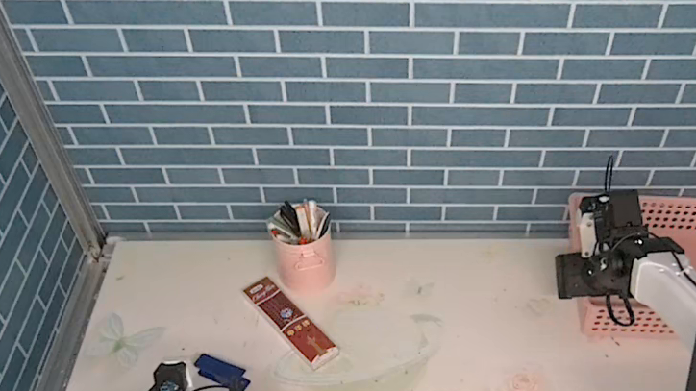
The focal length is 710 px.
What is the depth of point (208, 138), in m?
1.11
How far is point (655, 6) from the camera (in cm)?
95.0
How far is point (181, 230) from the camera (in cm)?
126.9
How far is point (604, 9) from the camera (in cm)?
95.3
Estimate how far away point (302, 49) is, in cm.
99.8
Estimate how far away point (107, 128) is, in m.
1.09
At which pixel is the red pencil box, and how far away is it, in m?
(304, 335), 1.084 m
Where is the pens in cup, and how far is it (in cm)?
(298, 223), 111.4 cm
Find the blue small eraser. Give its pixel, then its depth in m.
(209, 367), 1.040 m
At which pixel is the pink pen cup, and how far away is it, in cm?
(309, 268), 110.3 cm
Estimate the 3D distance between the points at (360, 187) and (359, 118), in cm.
13.9
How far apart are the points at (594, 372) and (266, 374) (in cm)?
49.6
